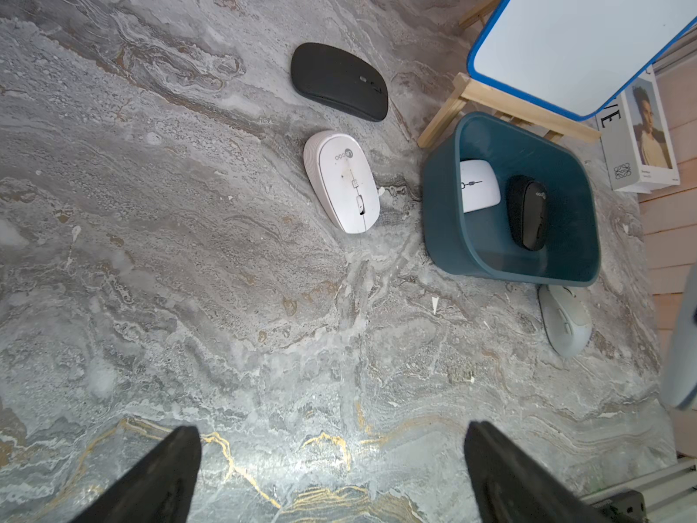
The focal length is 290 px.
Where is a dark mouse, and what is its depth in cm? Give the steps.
Location: (333, 77)
Opposite edges: (291, 61), (387, 97)
Span in the image = √((387 - 291)² + (97 - 61)²) = 103 px
Physical span ≈ 10.6 cm
Distance from the camera = focal length · physical span / span in the image = 290 · 10.6 / 103 = 29.8 cm
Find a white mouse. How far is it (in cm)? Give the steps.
Location: (336, 162)
Opposite edges: (316, 193), (370, 169)
Span in the image = √((370 - 316)² + (193 - 169)²) = 59 px
Physical span ≈ 5.8 cm
Distance from the camera = focal length · physical span / span in the image = 290 · 5.8 / 59 = 28.5 cm
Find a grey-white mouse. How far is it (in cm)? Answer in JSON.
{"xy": [568, 324], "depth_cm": 37.2}
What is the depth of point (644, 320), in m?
0.505
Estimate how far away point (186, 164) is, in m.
0.239
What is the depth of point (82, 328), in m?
0.197
